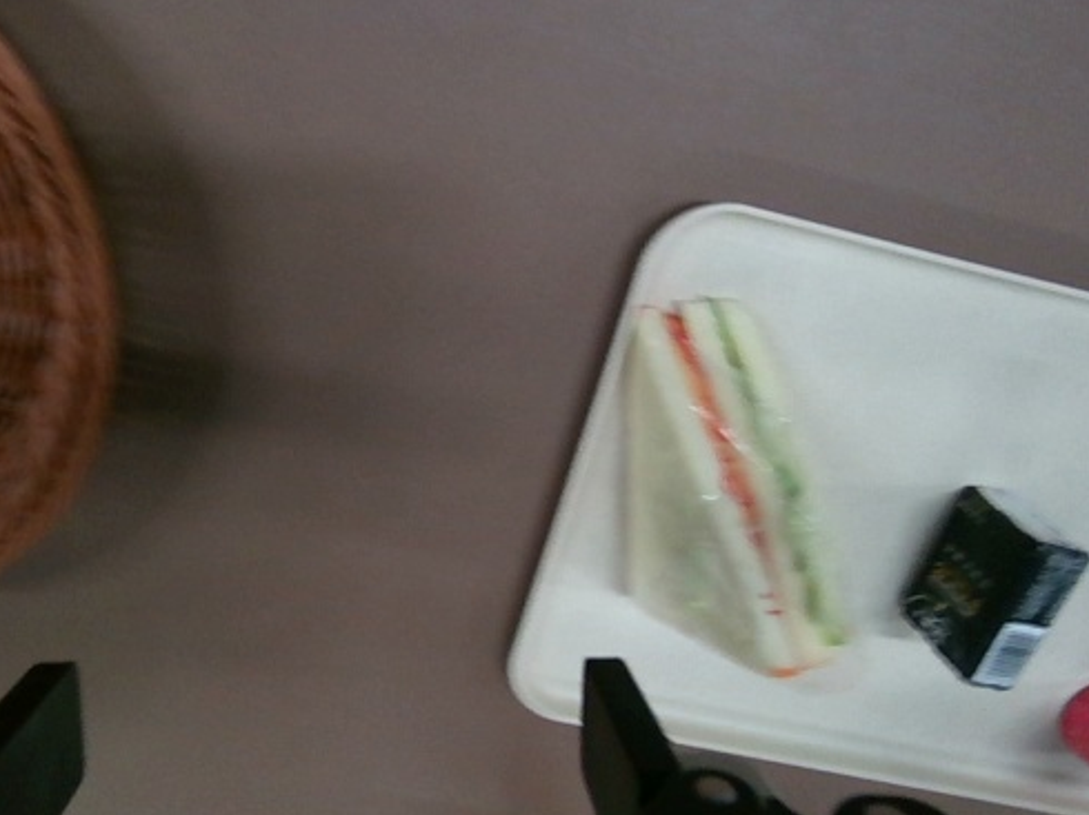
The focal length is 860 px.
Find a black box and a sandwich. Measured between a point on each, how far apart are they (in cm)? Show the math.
Black box: at (992, 582), depth ≈ 36.7 cm
Sandwich: at (730, 558), depth ≈ 31.6 cm
Gap across the image ≈ 13.2 cm
Depth gap = 36.7 - 31.6 = 5.1 cm
Total distance = sqrt(gap across the image^2 + depth gap^2) = sqrt(13.2^2 + 5.1^2) = 14.2 cm
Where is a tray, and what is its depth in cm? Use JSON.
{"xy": [941, 371], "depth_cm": 37.6}
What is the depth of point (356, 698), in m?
0.44
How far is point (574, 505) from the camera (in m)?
0.40
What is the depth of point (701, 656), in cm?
43.1
